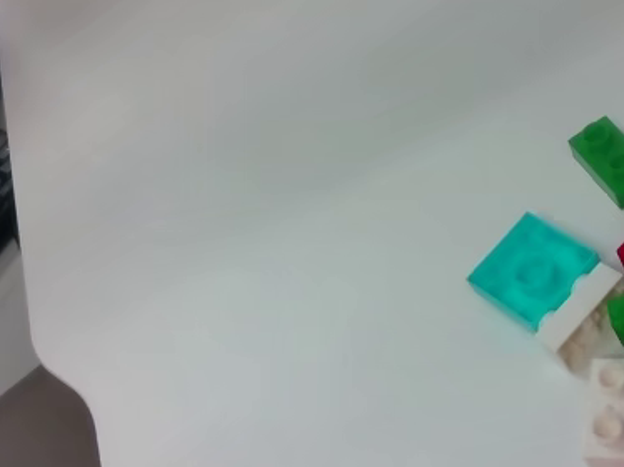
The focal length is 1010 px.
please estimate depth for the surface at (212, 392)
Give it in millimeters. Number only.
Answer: 382
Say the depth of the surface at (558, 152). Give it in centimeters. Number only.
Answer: 36.5
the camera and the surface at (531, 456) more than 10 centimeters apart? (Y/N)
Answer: Y
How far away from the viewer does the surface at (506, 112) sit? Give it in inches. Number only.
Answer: 15.3
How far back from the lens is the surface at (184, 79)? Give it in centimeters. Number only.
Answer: 50.3
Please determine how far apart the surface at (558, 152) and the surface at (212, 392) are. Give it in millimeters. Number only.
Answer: 156
